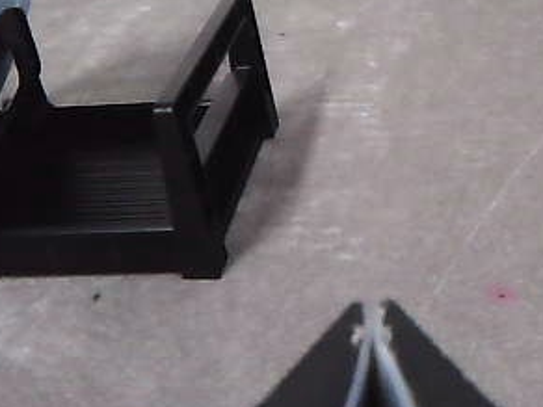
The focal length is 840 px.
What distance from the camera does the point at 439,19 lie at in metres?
0.501

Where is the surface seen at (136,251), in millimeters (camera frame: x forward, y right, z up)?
(348, -54, -19)

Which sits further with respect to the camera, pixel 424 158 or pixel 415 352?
pixel 424 158

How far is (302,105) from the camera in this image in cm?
44.5

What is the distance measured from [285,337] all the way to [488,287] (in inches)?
3.02

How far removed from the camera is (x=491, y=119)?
1.306 feet

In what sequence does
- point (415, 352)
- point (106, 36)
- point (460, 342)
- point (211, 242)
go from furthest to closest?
point (106, 36) → point (211, 242) → point (460, 342) → point (415, 352)

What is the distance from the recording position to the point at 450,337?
0.289 metres

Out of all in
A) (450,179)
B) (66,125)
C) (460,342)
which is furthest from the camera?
(66,125)

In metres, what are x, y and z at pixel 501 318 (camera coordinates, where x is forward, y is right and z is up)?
(0.291, 0.081, -0.041)

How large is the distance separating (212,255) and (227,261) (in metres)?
0.015

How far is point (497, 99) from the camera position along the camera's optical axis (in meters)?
0.412

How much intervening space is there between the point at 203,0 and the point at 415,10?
0.157m

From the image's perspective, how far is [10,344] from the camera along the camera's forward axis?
1.093ft

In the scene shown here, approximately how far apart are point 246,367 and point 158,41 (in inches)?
12.00

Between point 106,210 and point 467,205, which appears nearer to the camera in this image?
point 467,205

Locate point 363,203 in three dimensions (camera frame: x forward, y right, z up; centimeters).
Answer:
(36.3, 4.0, 0.0)

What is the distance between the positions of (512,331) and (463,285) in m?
0.029

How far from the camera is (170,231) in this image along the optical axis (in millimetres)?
340

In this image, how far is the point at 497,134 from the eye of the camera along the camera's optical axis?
0.386 meters

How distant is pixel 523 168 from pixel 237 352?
0.494 feet

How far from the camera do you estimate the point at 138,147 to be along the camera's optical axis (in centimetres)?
43.1

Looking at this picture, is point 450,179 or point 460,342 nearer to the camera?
point 460,342
